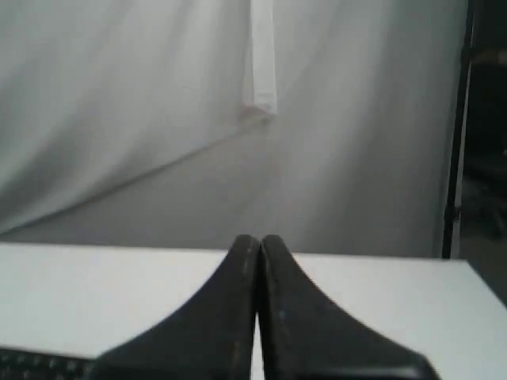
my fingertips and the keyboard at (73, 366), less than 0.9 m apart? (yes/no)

Yes.

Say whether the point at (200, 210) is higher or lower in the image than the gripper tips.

Higher.

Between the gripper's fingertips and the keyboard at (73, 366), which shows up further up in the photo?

The gripper's fingertips.

